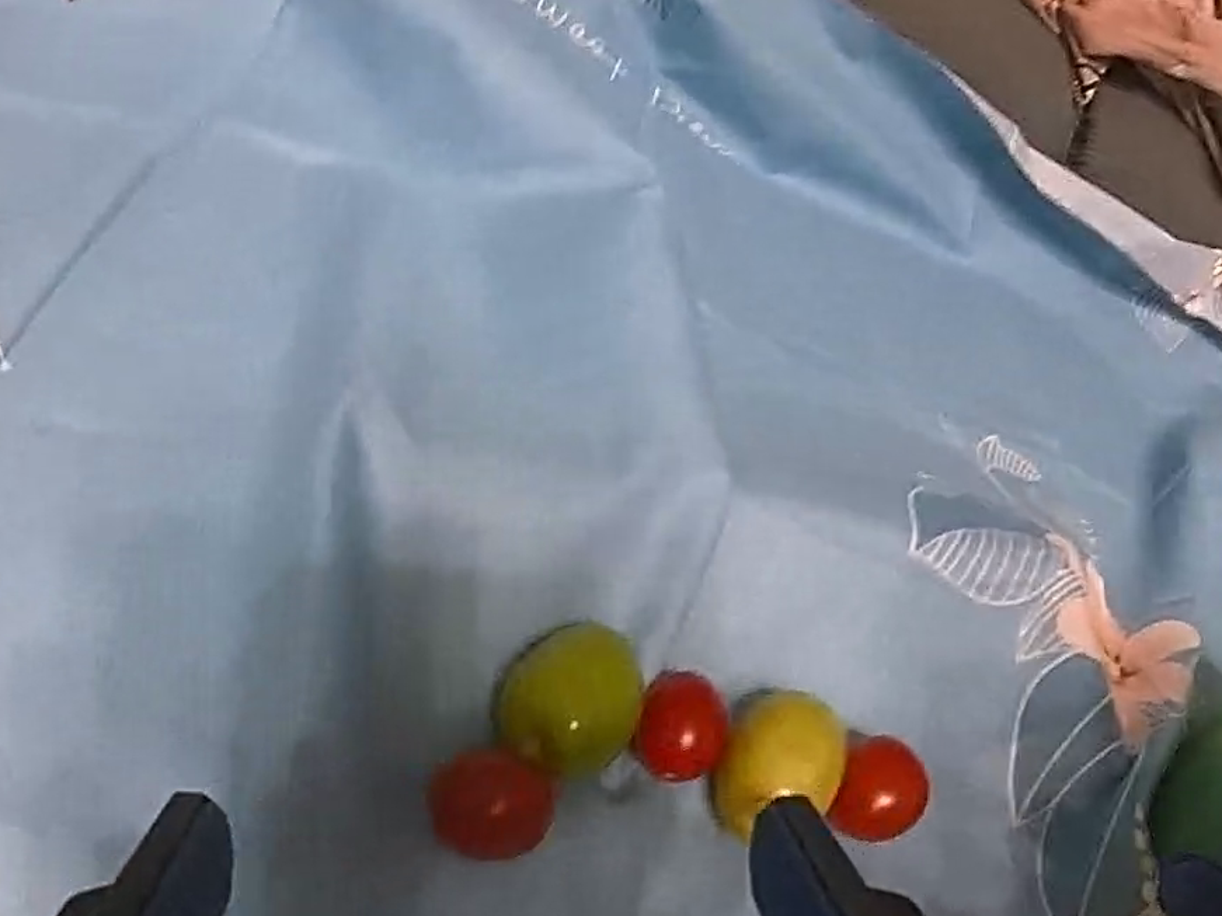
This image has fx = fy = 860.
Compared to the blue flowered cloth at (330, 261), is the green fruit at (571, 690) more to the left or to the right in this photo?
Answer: right
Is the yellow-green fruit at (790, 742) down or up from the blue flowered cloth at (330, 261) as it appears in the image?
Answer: down
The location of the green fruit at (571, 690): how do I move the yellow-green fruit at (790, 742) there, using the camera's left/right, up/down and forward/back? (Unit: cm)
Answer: left 5.7 cm, up 1.5 cm and back 0.8 cm
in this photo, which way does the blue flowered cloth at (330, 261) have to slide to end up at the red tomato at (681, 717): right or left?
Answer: right
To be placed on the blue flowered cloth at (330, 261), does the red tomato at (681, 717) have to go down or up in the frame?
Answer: up
